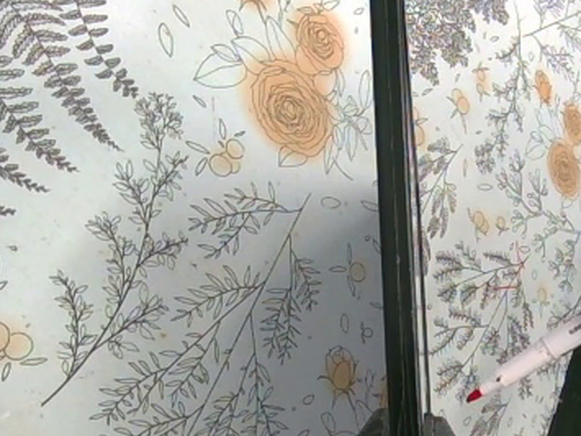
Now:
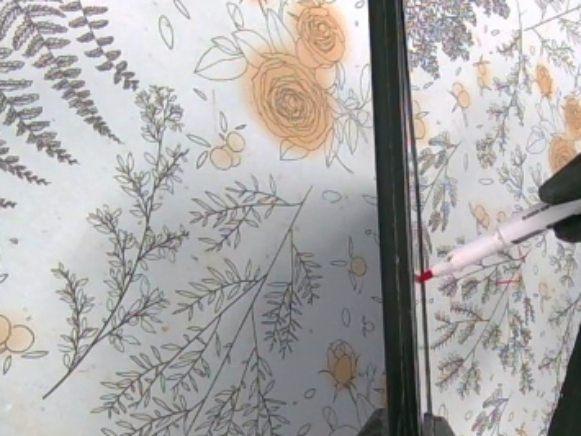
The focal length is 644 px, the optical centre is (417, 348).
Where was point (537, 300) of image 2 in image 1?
[536, 305]
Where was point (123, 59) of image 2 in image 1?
[123, 67]
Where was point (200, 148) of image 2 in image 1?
[199, 155]
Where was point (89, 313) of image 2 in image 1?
[88, 320]
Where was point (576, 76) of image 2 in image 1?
[576, 82]
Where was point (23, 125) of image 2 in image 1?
[23, 133]
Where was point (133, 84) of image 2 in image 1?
[132, 91]
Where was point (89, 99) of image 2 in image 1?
[88, 106]
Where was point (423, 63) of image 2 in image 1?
[422, 69]
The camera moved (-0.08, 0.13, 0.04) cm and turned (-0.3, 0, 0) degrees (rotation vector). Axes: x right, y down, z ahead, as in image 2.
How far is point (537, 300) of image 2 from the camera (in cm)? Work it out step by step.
Match in image 1: (536, 305)
Lens distortion: small
With the camera's turn undone = (536, 305) rotated by (0.3, 0, 0) degrees = (536, 302)
Parallax in y = 302 - 300 = 2 px, too small to triangulate
Depth by eye ≈ 39.6 cm
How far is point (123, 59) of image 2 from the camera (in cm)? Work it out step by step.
Match in image 1: (123, 67)
Lens distortion: small
With the camera's turn undone = (123, 67) rotated by (0.3, 0, 0) degrees = (122, 63)
Parallax in y = 63 - 59 = 4 px, too small to triangulate
Depth by eye ≈ 22.8 cm
